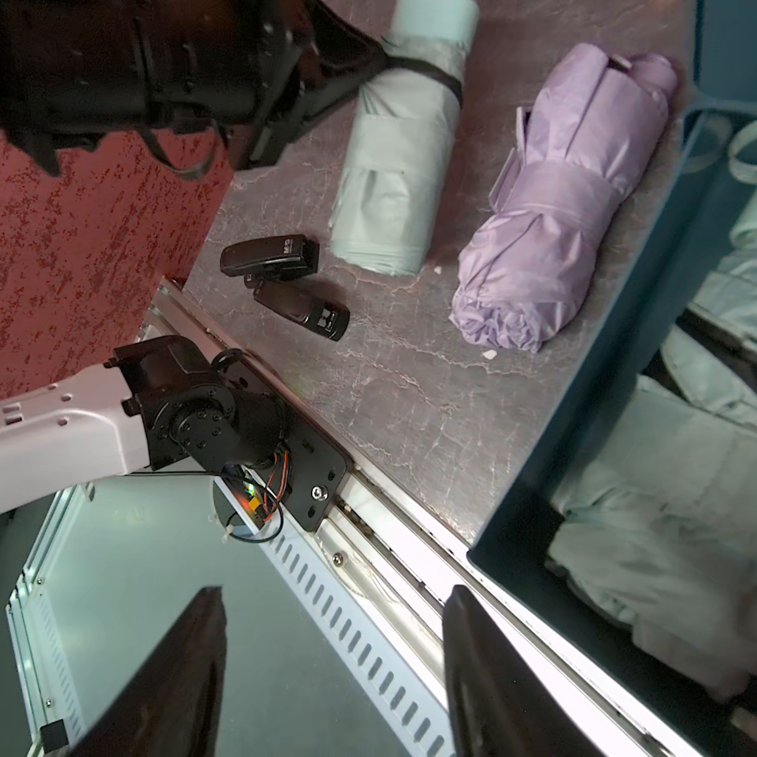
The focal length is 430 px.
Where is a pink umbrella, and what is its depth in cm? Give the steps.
Position in the image: (588, 135)
Endpoints: (503, 170), (610, 219)
Apparent span = √((610 − 503)² + (219 − 170)²) = 118 px
True span ≈ 6.7 cm
Depth = focal length × true span / apparent span = 430 × 6.7 / 118 = 24.4 cm
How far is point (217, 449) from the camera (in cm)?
32.2
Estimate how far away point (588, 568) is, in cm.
15.7
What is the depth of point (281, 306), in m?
0.38
